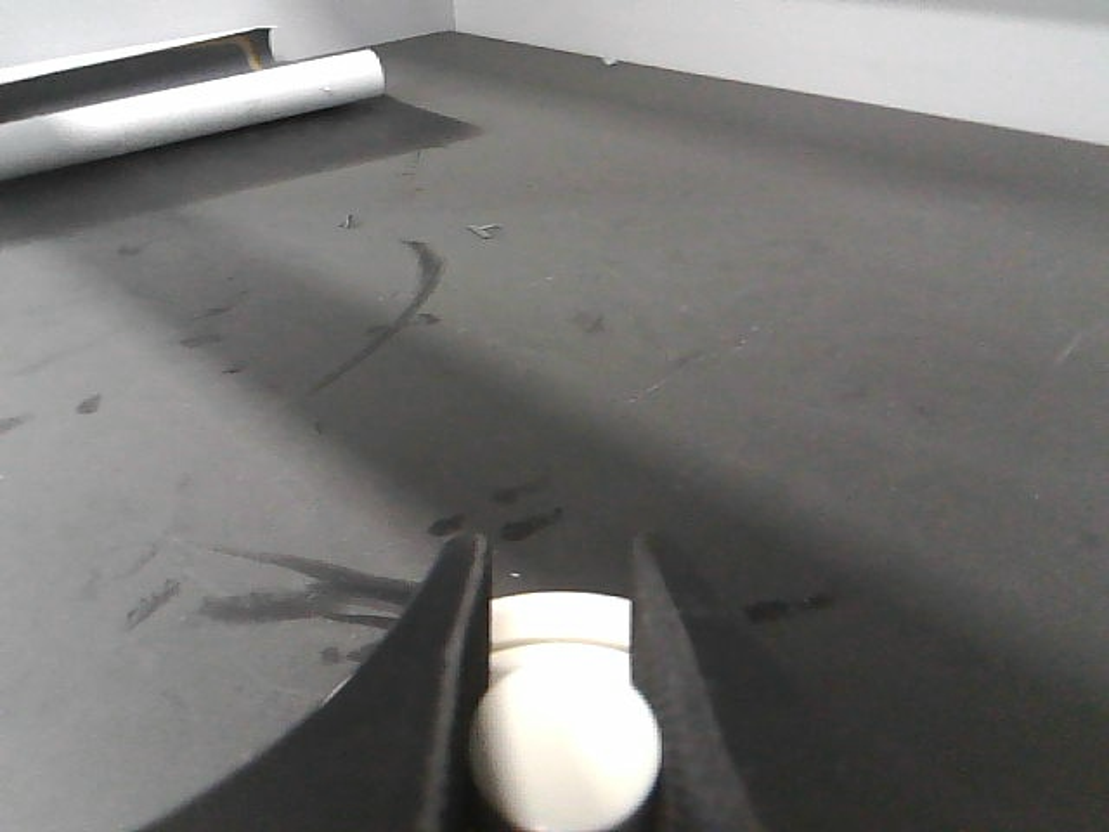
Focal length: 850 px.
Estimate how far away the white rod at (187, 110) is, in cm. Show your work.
Real span ≈ 3.4 cm
Endpoints: (183, 88), (193, 135)
Apparent span = √((193 - 183)² + (135 - 88)²) = 48 px
Distance = focal length × real span / apparent span = 850 × 3.4 / 48 = 60.2 cm
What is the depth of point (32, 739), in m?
0.220
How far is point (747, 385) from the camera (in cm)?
35.2
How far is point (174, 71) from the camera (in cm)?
78.9
